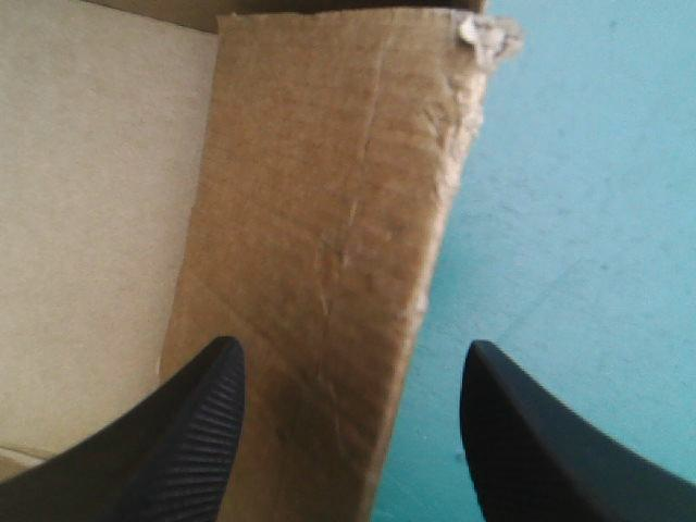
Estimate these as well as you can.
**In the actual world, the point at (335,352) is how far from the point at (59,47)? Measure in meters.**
0.169m

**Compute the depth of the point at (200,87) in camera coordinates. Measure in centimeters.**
20.3cm

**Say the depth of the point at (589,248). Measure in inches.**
8.1in

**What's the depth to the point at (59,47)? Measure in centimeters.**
20.3cm

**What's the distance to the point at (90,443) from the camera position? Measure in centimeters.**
7.7cm

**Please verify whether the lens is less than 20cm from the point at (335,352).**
yes

